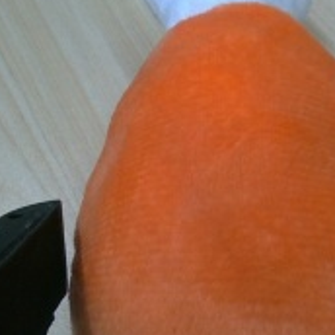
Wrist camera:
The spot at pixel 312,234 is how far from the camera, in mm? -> 69
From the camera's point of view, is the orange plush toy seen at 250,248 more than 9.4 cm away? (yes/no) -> no
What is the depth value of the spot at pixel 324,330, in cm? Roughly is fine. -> 6
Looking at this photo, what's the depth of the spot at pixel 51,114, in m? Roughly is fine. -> 0.15
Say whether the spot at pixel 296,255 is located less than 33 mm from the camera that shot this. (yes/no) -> no
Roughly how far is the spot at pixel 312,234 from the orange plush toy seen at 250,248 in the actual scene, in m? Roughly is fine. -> 0.01
